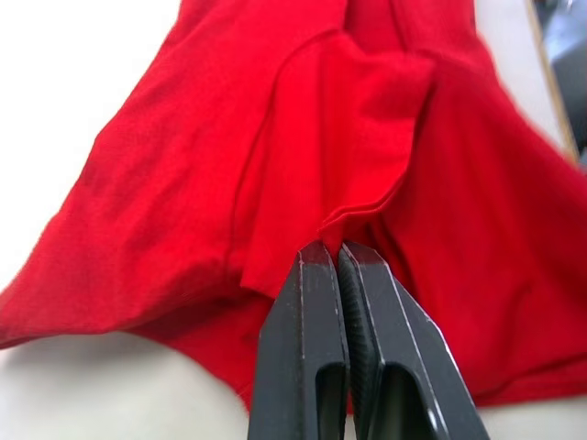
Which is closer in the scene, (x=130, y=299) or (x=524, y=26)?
(x=130, y=299)

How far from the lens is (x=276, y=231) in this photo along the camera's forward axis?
0.113 metres

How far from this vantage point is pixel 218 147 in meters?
0.141

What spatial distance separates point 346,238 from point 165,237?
0.211ft

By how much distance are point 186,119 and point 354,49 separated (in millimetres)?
74

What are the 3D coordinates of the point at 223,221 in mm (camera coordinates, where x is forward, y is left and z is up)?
(123, 24, -1)

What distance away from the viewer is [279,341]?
0.201 feet

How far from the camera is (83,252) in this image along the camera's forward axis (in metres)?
0.122

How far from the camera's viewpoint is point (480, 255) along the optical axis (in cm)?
12.3

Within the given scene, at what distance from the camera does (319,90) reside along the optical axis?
13.8 cm

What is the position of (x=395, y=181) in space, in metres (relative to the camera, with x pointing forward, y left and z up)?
(0.115, -0.033, 0.012)

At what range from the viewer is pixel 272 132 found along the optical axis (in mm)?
138

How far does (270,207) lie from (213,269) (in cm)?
2.7

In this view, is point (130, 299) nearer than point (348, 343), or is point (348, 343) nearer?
point (348, 343)

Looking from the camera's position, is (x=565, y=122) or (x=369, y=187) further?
(x=565, y=122)

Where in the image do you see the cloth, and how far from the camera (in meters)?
(367, 165), 0.118 meters

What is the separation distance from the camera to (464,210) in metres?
0.126

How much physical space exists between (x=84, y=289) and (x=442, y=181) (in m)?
0.126
